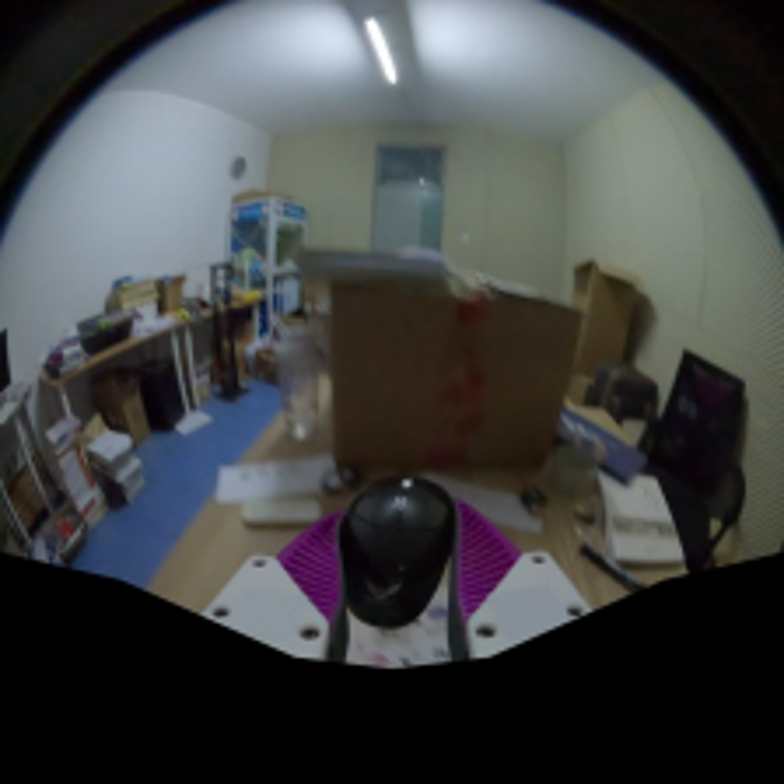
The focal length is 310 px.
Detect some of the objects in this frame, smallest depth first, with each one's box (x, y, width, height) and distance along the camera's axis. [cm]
1. black pen: [581, 542, 67, 50], 32.7 cm
2. brown cardboard box: [332, 284, 249, 185], 46.2 cm
3. clear plastic bottle: [273, 322, 49, 119], 55.2 cm
4. brown cardboard box: [574, 262, 66, 116], 169.5 cm
5. brown cardboard box: [158, 276, 28, 39], 187.7 cm
6. brown cardboard box: [567, 374, 25, 32], 190.0 cm

